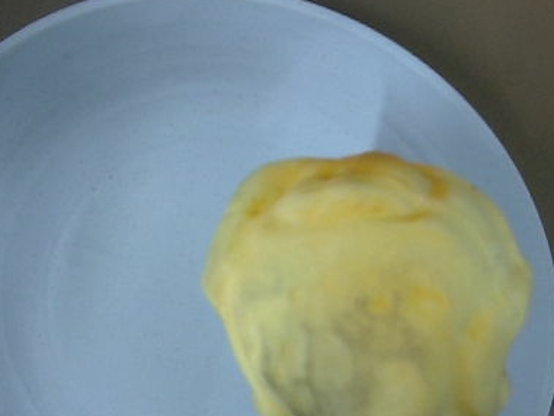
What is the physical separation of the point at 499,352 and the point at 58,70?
0.138m

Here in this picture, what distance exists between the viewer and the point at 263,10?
17.7cm

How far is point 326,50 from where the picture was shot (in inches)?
7.15

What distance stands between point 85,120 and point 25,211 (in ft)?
0.116

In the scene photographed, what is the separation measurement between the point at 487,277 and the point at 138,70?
0.114 m

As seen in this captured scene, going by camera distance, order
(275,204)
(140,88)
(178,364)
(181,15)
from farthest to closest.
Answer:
(178,364)
(140,88)
(181,15)
(275,204)

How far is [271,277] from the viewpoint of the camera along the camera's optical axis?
0.481 feet

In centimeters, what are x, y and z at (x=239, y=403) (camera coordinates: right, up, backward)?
(-1.2, -6.4, -22.3)

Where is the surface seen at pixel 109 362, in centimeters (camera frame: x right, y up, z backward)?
(-5.4, -5.1, -22.4)

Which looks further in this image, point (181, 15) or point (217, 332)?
point (217, 332)

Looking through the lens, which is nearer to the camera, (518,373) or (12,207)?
(518,373)

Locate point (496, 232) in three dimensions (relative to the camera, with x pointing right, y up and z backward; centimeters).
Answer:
(4.9, -0.5, -14.9)

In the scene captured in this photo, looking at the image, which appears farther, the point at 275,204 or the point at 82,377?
the point at 82,377

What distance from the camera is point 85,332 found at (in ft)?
0.732

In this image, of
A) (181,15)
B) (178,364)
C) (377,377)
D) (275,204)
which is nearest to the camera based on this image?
(377,377)

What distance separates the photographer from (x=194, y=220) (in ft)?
0.697

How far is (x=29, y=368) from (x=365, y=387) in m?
0.137

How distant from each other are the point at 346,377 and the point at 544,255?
3.04 inches

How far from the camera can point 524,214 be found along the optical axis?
6.99 inches

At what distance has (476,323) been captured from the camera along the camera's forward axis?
13.9cm

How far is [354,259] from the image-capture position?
14.1 cm

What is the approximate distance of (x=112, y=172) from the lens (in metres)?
0.212

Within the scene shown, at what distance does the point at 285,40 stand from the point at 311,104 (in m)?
0.022
